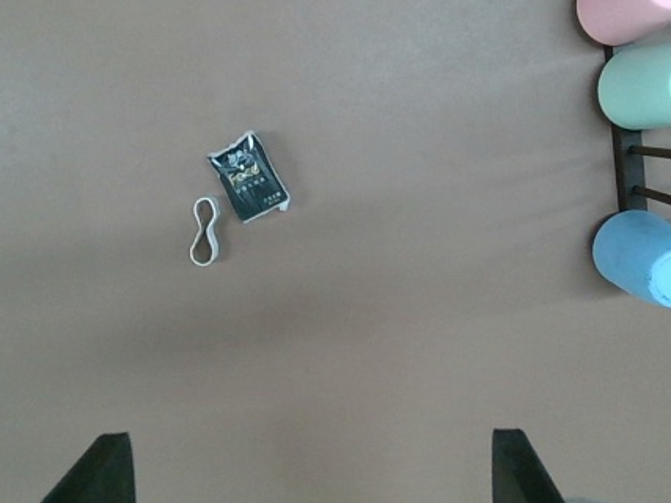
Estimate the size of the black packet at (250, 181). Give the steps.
Actual size: about 7.1 cm
Endpoints: (231, 145), (266, 210)
Size in pixels = sqrt((266 - 231)^2 + (210 - 145)^2) = 74 px
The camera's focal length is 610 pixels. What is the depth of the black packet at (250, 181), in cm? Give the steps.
Depth = focal length * actual size / size in pixels = 610 * 7.1 / 74 = 58.5 cm
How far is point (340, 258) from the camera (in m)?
0.628
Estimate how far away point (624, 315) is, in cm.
62.9
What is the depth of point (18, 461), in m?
0.677
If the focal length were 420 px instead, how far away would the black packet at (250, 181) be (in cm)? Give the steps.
Depth = focal length * actual size / size in pixels = 420 * 7.1 / 74 = 40.3 cm
